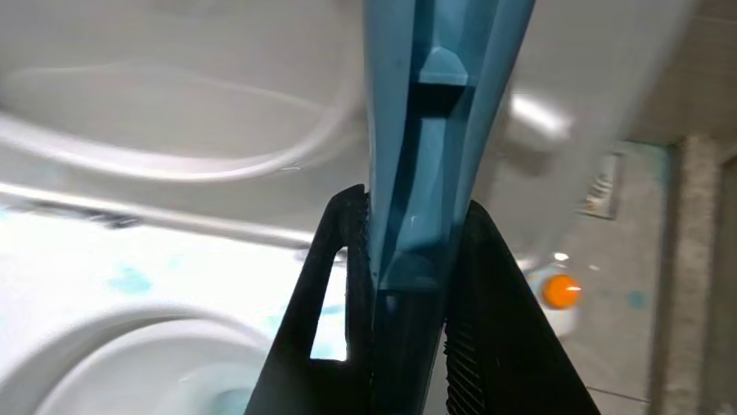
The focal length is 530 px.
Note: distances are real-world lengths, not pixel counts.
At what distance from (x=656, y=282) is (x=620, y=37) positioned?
0.713m

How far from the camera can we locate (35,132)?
0.816ft

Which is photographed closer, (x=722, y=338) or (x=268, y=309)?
(x=268, y=309)

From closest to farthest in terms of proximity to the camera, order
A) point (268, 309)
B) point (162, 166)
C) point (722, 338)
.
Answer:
point (162, 166) → point (268, 309) → point (722, 338)

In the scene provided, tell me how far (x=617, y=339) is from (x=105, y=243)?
0.651 metres

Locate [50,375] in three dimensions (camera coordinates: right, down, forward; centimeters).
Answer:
(-23.6, 12.4, 37.2)

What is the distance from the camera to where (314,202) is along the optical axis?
26.7 centimetres

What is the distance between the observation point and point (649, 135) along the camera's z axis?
30.26 inches

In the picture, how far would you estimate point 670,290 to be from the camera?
0.726m

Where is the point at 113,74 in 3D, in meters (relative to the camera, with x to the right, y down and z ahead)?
(-0.117, -0.061, 0.238)

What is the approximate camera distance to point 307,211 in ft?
0.919

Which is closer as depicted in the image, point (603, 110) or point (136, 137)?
point (603, 110)

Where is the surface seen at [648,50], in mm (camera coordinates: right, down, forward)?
(70, -39, 135)

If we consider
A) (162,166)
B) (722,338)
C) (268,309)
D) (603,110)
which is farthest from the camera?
(722,338)

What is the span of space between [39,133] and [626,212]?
763 mm

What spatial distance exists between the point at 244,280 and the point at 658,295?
0.626m

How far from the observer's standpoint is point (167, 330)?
39.1 centimetres

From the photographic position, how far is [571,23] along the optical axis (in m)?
0.135

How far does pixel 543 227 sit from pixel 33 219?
350 mm

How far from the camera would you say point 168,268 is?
1.173 feet

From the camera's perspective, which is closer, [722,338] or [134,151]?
[134,151]

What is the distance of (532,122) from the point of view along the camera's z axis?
174mm

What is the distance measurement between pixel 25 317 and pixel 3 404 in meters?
0.063
